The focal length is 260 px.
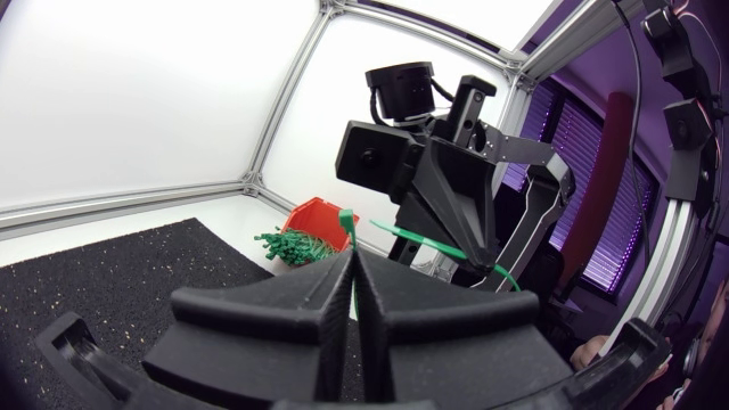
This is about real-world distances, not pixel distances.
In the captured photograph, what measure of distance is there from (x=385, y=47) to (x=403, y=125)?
68.6cm

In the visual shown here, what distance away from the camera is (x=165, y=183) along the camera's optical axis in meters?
0.54

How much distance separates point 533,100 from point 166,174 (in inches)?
116.34

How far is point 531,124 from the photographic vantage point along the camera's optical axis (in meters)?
2.13

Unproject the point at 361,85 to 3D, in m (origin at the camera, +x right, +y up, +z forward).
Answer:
(0.027, 0.330, 0.811)

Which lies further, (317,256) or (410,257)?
(317,256)

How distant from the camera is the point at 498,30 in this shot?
553 millimetres

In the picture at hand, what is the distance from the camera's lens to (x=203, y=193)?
2.105 feet

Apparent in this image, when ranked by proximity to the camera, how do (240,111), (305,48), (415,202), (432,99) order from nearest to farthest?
(415,202)
(432,99)
(240,111)
(305,48)

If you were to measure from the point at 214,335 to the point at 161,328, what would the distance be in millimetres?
332

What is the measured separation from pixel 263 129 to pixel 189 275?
0.62 metres

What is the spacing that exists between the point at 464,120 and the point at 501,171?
2.203ft

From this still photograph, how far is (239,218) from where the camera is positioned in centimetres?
67.3

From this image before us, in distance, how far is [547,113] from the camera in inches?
81.58

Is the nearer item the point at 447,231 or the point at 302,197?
the point at 447,231

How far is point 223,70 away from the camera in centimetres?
56.4

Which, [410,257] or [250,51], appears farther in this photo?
[250,51]

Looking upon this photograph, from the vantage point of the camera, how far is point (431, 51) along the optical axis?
0.75 m

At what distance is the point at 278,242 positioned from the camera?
47.2cm

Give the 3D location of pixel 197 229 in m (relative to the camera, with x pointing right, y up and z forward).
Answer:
(-0.343, -0.096, 0.488)

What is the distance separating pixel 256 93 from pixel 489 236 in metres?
0.81

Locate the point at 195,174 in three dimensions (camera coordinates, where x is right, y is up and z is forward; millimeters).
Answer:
(-451, 31, 638)

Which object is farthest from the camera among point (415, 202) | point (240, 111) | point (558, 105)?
point (558, 105)
